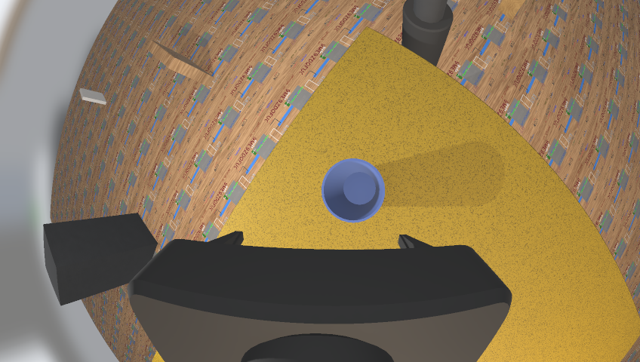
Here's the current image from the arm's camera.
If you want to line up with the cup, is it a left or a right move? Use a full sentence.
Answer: The cup is positioned to the gripper's right.
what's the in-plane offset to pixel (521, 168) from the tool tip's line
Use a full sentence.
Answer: In the wrist camera view, aligning the jaws with pixel (521, 168) takes a move of 322 millimetres to the right and 3 millimetres up.
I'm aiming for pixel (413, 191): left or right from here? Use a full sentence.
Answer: To line up with pixel (413, 191), the gripper must shift right.
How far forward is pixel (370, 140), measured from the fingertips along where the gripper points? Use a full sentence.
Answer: Along the gripper's pointing direction, pixel (370, 140) lies ahead of the fingertips by 254 millimetres.
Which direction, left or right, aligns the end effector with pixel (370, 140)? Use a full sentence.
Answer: Relative to the gripper, pixel (370, 140) is on the right.
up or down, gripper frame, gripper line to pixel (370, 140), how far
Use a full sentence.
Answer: In the gripper frame, pixel (370, 140)'s up/down displacement from the approach line is 24 millimetres up.
